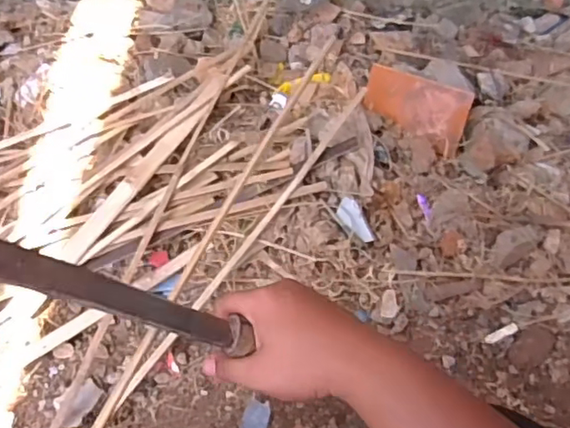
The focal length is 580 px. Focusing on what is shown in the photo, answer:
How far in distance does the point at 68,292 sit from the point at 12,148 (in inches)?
33.86

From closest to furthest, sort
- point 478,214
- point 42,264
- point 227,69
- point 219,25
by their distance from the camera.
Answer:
point 42,264
point 478,214
point 227,69
point 219,25

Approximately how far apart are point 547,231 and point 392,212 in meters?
0.268

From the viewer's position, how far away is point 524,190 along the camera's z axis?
1.027 m

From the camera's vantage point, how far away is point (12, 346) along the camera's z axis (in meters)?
0.921

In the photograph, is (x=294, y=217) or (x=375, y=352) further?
(x=294, y=217)

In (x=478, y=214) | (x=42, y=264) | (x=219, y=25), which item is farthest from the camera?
(x=219, y=25)

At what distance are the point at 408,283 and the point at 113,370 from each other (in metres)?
0.494

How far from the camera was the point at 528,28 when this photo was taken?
131.3 centimetres

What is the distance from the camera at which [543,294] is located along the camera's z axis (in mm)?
949

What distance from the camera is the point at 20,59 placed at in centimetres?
128.2

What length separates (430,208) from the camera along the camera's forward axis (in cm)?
103.1

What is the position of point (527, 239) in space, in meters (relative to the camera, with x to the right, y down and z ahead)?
(0.406, 0.043, 0.964)

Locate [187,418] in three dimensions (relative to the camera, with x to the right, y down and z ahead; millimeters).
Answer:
(-148, 311, 877)

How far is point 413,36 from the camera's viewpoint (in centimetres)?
130.0

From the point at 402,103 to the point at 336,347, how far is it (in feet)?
2.583

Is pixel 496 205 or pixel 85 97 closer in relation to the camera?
pixel 496 205

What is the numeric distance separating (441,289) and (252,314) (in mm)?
609

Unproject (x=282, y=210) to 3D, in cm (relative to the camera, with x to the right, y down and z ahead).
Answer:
(-0.4, -0.6, 101.0)

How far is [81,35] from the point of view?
4.376ft

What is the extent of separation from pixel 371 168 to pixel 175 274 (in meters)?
0.386

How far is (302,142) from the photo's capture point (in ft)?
3.502
